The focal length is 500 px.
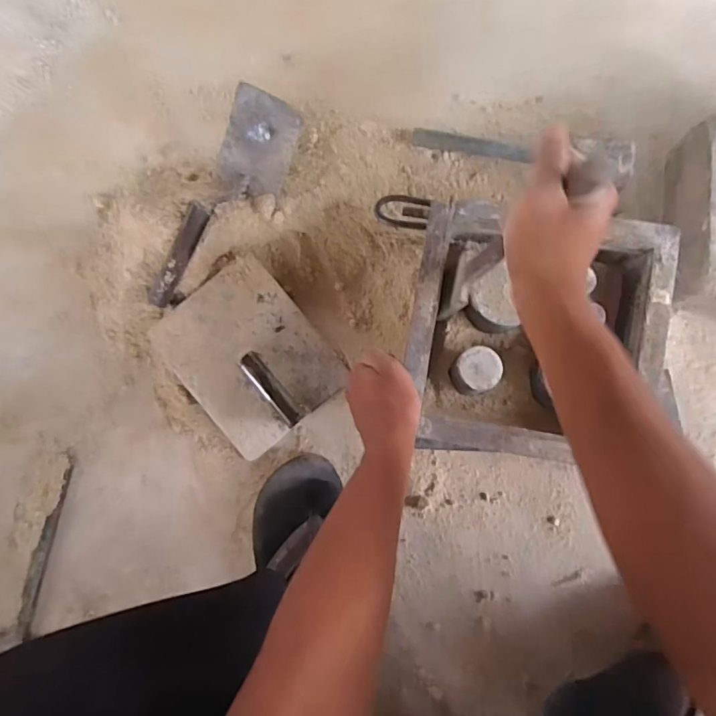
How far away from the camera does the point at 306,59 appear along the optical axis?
710mm

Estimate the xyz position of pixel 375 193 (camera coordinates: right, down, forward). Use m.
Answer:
(0.022, -0.209, 0.638)

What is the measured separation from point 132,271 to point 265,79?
0.33m

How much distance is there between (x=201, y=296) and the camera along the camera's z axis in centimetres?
62.4

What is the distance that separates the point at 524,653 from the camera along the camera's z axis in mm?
580

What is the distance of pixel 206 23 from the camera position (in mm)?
723

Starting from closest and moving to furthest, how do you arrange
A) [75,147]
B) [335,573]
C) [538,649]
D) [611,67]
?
1. [335,573]
2. [538,649]
3. [611,67]
4. [75,147]

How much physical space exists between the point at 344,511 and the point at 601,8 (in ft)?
2.32

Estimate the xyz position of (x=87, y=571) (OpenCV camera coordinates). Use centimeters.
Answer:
(-33.4, 26.4, 62.3)

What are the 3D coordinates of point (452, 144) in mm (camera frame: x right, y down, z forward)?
(119, -267, 632)

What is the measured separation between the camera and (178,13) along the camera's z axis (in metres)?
0.73

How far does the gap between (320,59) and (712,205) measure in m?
0.53

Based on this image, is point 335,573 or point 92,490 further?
point 92,490

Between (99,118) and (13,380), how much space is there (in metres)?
0.38

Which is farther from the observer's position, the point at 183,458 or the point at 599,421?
the point at 183,458

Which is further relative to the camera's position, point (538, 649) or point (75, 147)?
point (75, 147)

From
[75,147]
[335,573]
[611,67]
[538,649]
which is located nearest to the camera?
[335,573]

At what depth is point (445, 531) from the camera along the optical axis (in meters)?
0.61

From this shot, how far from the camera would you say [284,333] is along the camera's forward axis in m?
0.63

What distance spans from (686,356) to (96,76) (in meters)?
0.88

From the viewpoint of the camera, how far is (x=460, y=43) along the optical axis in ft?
2.24

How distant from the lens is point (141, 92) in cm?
71.6

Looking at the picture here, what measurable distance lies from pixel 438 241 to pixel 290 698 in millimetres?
414
